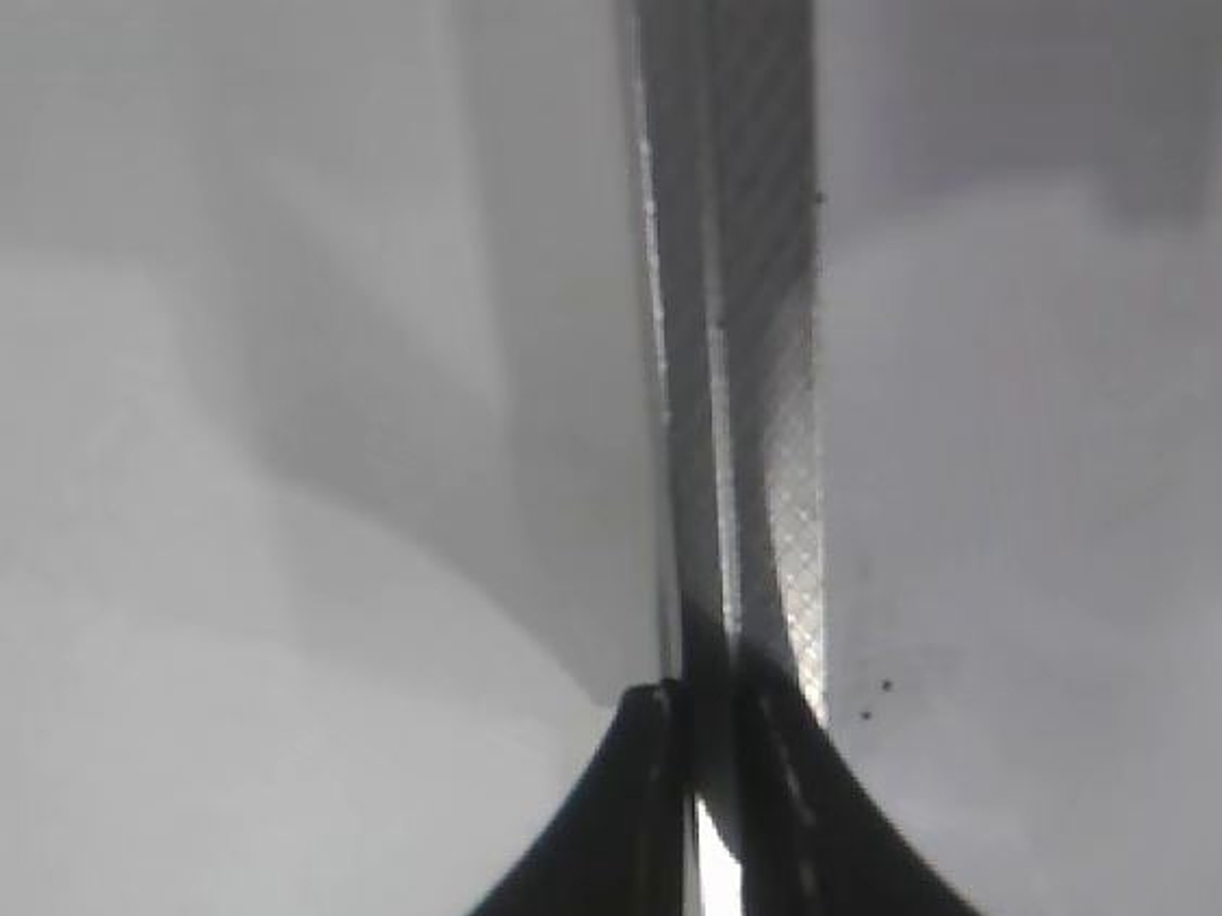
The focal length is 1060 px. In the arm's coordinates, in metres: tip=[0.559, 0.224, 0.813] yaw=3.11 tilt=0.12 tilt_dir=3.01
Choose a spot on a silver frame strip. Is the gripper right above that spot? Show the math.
Silver frame strip: at (749, 435)
Spot straight below the gripper: (714, 776)
Error right in the image ≈ 0.003 m
Error up in the image ≈ 0.042 m
Image right, in the arm's axes = (cos(yaw), sin(yaw)) = (cos(3.11), sin(3.11)) = (-1.000, 0.032)
Image up, in the arm's axes = (-sin(yaw), cos(yaw)) = (-0.032, -1.000)
Move = error right × image right + error up × image up = 0.003 × (-1.000, 0.032) + 0.042 × (-0.032, -1.000) = (-0.004, -0.042) m
Goal = tip + move = (0.559, 0.224) + (-0.004, -0.042) = (0.555, 0.182) m
Distance to move = √((-0.004)² + (-0.042)²) = 0.042 m
Lined up (within 0.02 m)? 0.042 ≥ 0.02, so no
